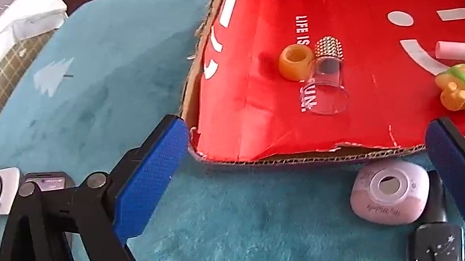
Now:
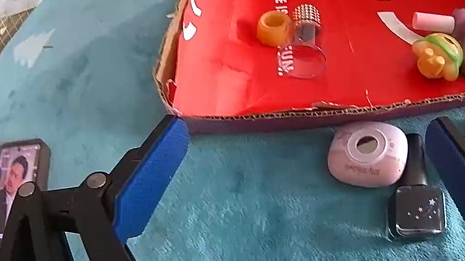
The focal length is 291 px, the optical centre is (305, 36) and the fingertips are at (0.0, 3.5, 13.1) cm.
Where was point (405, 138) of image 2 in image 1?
[427, 176]
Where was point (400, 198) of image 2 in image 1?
[420, 235]
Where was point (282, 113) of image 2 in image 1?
[306, 156]
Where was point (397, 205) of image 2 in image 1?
[417, 241]
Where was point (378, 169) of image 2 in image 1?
[400, 209]
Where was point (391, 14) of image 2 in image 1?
[414, 41]
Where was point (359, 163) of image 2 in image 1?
[381, 204]
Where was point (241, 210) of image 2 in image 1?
[266, 247]
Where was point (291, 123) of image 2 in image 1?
[314, 165]
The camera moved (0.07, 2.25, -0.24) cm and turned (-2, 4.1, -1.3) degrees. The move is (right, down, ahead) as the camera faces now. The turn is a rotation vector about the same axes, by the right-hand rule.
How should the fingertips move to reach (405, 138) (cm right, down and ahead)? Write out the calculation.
In image 1: (427, 176)
Lens distortion: too large to triangulate
Depth: about 17.7 cm
Right of the camera: about 6.7 cm
Down from the camera: about 6.8 cm
From the fingertips = (right, down, depth) - fingertips = (6.7, 6.8, 17.7) - (0.0, 3.5, 13.1) = (6.7, 3.3, 4.6) cm
Between the fingers? no
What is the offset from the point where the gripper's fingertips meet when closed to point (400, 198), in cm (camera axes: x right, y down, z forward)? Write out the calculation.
In image 1: (420, 235)
Lens distortion: too large to triangulate
Depth: about 15.0 cm
Right of the camera: about 5.8 cm
Down from the camera: about 9.8 cm
From the fingertips = (right, down, depth) - fingertips = (5.8, 9.8, 15.0) - (0.0, 3.5, 13.1) = (5.8, 6.3, 1.9) cm
Between the fingers? no
